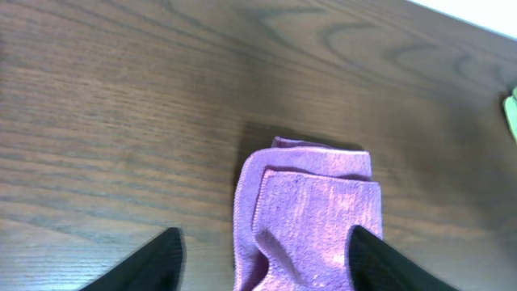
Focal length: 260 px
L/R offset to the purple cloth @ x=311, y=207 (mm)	right: 51
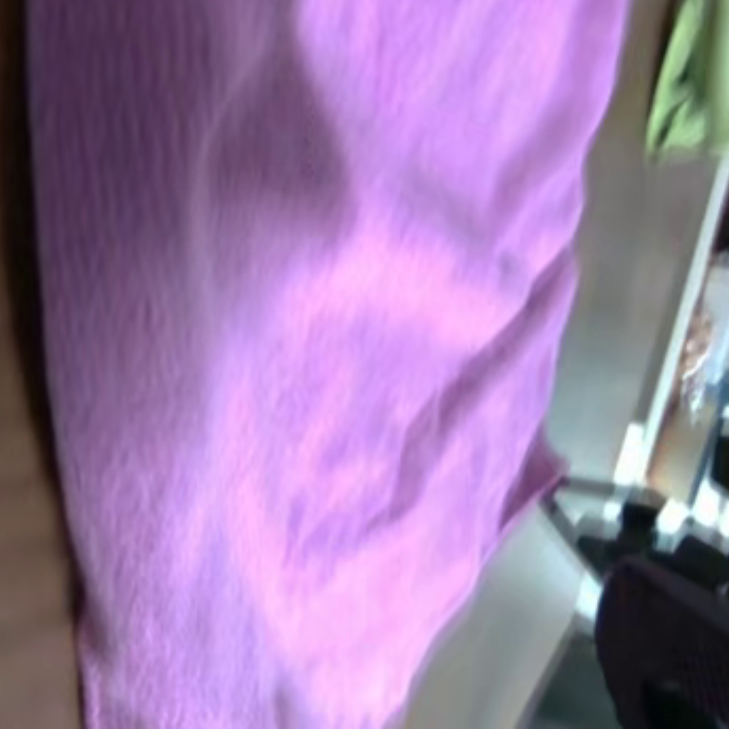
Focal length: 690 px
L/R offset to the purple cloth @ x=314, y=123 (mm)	right: 8
